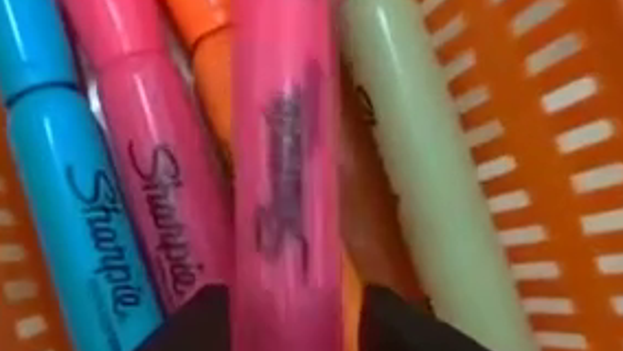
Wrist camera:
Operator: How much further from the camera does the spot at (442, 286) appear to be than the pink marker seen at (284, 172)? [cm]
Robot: My estimate is 3.2 cm.
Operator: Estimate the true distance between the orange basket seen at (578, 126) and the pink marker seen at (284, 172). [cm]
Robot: Estimated: 5.5 cm.
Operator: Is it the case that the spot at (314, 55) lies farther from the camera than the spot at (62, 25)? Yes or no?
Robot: No
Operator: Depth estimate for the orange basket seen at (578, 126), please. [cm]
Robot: 12.5 cm.
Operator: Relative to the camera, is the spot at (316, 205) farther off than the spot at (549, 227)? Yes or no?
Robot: No
